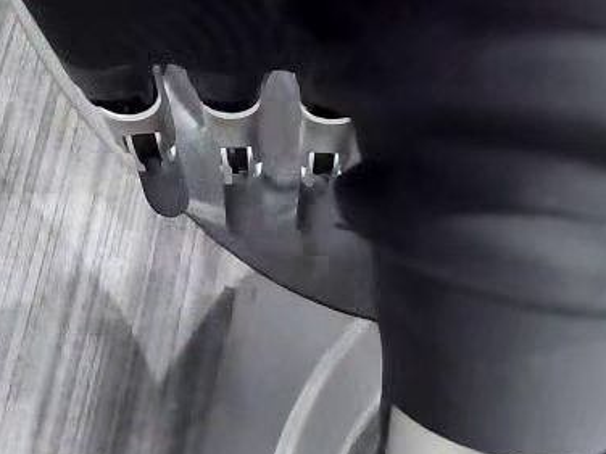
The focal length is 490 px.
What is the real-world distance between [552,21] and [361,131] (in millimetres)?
26

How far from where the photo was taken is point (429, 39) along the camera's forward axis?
5.5 cm

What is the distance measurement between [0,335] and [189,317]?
20.5 cm

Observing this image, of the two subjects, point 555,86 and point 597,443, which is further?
point 597,443

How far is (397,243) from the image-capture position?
64 mm

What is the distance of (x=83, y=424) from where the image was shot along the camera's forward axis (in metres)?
0.564

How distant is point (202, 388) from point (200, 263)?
6.66 inches

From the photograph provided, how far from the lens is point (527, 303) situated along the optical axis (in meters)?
0.058

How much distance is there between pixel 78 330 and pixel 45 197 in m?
0.160

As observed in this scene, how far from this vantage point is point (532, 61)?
0.163 ft

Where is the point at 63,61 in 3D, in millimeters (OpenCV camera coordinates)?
(-44, -30, 100)

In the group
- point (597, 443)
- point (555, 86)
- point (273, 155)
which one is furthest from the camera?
point (273, 155)

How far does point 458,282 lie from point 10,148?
0.653 meters

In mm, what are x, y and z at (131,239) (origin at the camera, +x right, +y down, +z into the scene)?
(-216, 18, 646)

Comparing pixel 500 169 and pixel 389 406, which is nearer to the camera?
pixel 500 169

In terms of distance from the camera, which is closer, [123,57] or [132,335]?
[123,57]

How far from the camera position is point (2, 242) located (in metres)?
0.577

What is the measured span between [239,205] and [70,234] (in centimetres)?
48.7

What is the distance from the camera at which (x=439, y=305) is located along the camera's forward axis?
0.064m

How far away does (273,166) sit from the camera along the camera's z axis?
0.185 m

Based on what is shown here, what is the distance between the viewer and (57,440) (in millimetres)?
549

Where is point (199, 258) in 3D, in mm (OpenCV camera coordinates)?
(-141, 45, 681)

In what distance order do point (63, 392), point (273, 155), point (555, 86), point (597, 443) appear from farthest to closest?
point (63, 392) > point (273, 155) > point (597, 443) > point (555, 86)
